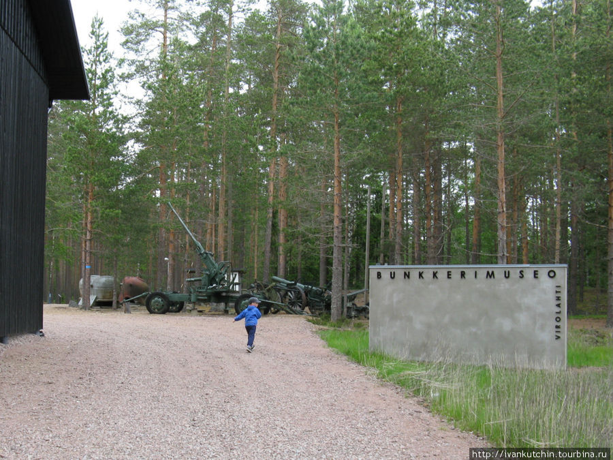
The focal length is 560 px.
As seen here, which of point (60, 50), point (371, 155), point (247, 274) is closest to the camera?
point (60, 50)

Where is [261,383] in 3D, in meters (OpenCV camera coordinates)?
(-0.69, 2.32, 8.46)

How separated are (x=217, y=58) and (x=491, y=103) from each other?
14765mm

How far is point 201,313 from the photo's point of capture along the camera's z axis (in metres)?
22.7

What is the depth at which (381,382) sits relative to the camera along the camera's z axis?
29.2 feet

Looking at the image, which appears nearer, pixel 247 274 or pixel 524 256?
pixel 524 256

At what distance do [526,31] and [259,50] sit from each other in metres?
13.1

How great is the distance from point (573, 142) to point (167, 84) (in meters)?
17.5

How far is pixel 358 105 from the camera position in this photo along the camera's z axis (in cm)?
1927

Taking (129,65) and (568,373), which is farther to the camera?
(129,65)

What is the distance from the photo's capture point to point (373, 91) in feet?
64.9

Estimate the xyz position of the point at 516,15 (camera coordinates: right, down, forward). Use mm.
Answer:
(6508, -6646, 17312)

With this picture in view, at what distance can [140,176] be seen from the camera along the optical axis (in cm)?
3128

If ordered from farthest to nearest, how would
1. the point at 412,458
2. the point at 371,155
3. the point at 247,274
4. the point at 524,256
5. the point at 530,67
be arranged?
the point at 247,274 > the point at 524,256 > the point at 371,155 > the point at 530,67 > the point at 412,458

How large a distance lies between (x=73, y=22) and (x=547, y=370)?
466 inches

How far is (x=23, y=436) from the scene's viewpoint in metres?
5.44

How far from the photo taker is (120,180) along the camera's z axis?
98.9ft

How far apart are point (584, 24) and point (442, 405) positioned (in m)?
17.4

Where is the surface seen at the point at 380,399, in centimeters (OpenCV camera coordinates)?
(101, 232, 764)

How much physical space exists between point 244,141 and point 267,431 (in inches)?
956

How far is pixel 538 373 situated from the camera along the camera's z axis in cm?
892

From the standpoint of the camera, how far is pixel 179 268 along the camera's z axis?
48906mm
